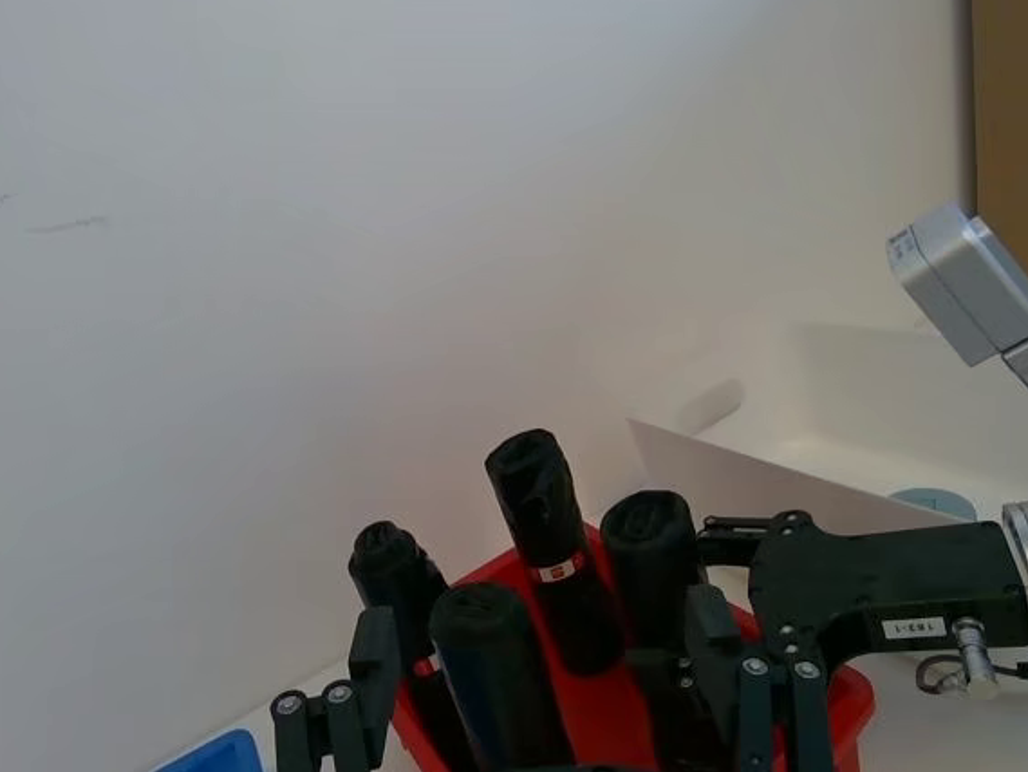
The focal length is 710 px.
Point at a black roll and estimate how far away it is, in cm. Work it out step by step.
Location: (483, 631)
Opposite edges: (455, 694), (544, 665)
Span in the image = √((544 − 455)² + (694 − 665)²) = 94 px
Actual span ≈ 3.7 cm
Distance = focal length × actual span ÷ span in the image = 710 × 3.7 ÷ 94 = 27.9 cm
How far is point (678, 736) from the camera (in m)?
0.331
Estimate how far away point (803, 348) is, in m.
0.600
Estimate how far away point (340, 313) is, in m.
0.495
